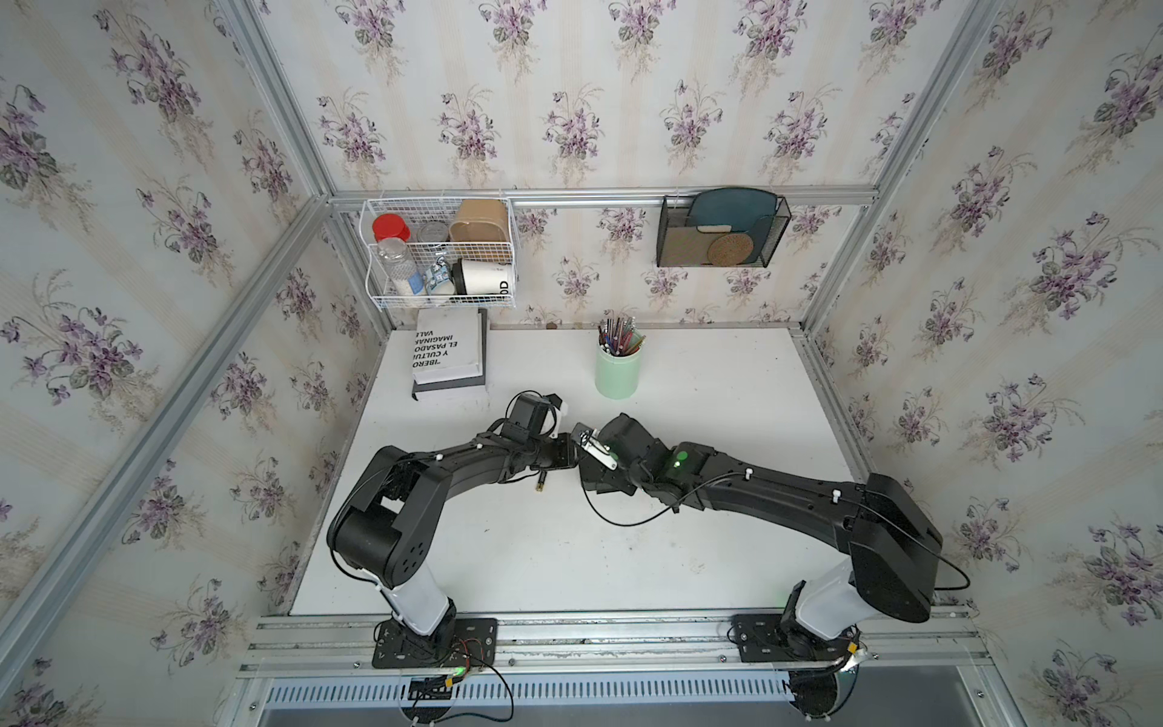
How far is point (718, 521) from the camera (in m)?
0.895
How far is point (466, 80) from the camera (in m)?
0.824
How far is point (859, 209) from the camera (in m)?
1.007
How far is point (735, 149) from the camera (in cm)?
92.2
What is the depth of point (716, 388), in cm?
109.3
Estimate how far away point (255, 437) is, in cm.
78.2
